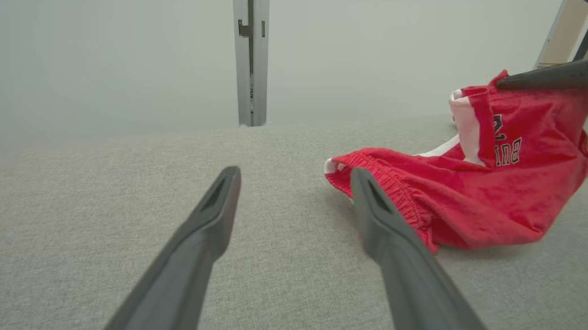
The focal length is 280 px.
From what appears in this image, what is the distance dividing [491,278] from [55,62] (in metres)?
0.821

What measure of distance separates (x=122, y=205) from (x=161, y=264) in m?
0.242

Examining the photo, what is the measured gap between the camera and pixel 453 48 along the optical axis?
824 mm

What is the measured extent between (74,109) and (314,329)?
727mm

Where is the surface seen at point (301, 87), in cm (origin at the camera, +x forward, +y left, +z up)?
(75.2, -2.0, 21.4)

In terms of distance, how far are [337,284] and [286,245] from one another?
52 millimetres

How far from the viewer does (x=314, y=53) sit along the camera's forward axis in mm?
712

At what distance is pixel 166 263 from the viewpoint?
0.064 meters

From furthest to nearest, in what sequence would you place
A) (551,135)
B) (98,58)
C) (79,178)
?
(98,58) → (79,178) → (551,135)

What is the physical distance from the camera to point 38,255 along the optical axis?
20.9cm

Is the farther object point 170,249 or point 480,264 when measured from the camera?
point 480,264

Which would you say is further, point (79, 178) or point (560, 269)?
point (79, 178)

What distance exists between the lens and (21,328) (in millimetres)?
165

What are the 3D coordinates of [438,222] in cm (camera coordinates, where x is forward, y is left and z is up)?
(23.5, -12.2, -4.9)

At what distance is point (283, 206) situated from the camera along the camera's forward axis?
276 mm

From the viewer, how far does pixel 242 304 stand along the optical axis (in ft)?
0.634

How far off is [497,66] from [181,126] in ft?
3.322

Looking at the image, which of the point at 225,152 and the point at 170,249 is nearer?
the point at 170,249

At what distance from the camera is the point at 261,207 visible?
274 mm

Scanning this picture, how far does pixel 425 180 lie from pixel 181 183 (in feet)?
0.798

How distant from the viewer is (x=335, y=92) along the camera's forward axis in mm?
790

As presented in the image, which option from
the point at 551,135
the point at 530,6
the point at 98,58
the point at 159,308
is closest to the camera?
the point at 159,308

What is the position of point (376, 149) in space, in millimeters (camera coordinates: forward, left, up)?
(262, -78, 15)
